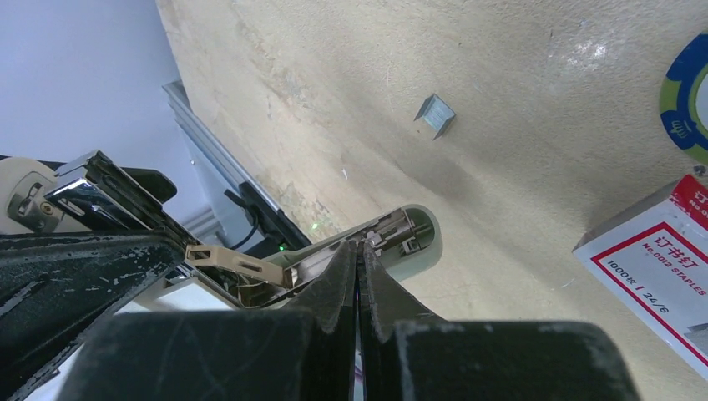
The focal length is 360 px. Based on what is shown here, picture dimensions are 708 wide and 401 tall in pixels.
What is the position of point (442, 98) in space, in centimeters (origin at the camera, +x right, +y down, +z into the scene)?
(3.3, -4.3, 14.7)

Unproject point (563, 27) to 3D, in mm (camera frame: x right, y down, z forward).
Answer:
(57, -50, 101)

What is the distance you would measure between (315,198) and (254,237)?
207 millimetres

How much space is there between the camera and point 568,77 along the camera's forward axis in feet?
0.351

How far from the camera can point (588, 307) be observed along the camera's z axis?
0.146 meters

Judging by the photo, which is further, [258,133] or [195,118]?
[195,118]

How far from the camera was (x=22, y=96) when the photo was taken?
390 millimetres

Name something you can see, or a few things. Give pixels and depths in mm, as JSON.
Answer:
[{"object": "counter", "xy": [518, 76], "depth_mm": 119}, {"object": "open stapler", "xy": [415, 241], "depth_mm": 155}]

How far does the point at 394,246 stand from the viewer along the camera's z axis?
0.514 feet

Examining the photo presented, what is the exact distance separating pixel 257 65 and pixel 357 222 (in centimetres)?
13.3

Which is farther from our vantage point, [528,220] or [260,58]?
[260,58]

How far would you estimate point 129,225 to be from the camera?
114 millimetres

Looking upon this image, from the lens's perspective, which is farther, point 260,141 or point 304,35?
point 260,141

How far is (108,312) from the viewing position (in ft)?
0.388

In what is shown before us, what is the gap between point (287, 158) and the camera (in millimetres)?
304

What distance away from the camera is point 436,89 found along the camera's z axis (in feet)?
0.483

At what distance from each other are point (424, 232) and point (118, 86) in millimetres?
471

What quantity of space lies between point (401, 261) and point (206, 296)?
80 millimetres
